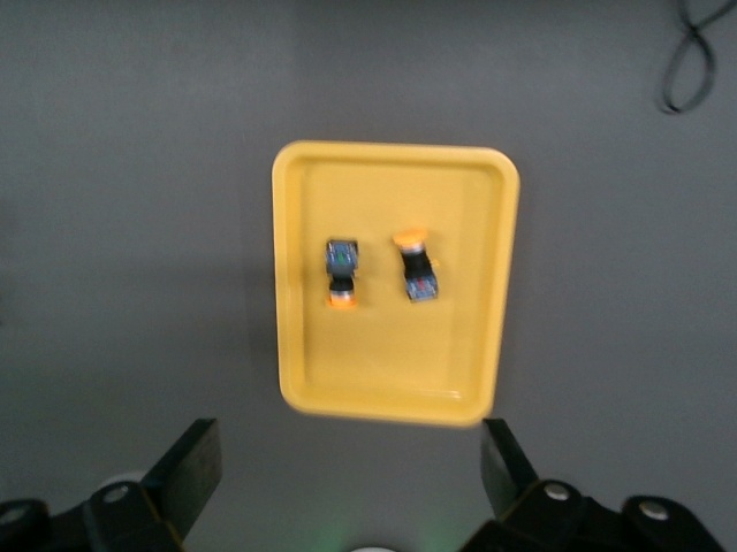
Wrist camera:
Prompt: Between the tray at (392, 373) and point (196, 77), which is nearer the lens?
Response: Going with point (196, 77).

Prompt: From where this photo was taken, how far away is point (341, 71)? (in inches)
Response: 19.0 in.

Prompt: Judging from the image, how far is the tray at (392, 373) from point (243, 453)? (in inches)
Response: Roughly 10.1 in.

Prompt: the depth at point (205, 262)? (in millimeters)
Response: Maybe 563 mm.

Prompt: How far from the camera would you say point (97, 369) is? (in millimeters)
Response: Estimated at 626 mm.

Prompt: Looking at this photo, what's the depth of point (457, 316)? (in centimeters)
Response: Somewhere near 54.6 cm.

